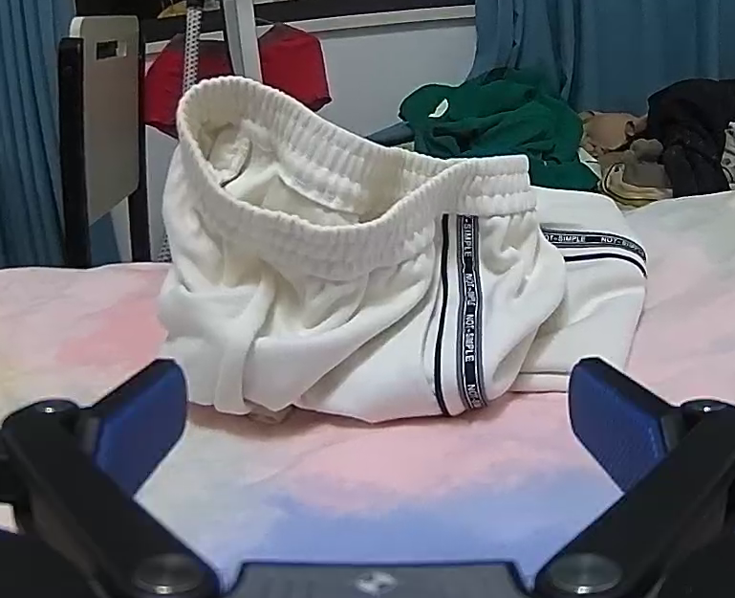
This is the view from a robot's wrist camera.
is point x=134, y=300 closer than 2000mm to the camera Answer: Yes
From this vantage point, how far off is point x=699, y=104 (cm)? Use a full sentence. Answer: From the viewpoint of this photo, point x=699, y=104 is 142.0cm away.
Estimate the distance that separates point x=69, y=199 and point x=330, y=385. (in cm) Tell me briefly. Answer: Straight-line distance, point x=69, y=199 to point x=330, y=385: 87.8cm.
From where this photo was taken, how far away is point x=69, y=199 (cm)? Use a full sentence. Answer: Point x=69, y=199 has a depth from the camera of 120.0cm.
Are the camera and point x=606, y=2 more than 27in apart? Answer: Yes
